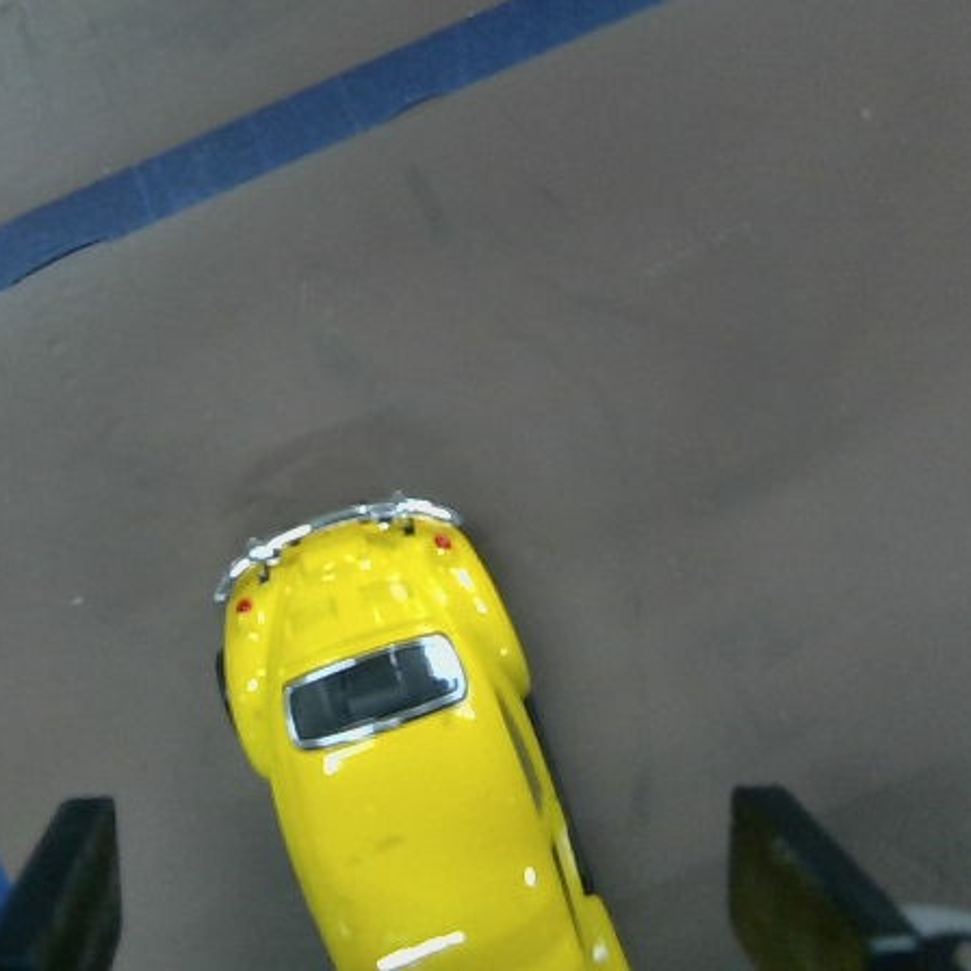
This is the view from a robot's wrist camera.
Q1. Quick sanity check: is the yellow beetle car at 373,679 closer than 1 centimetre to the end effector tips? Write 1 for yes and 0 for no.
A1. 0

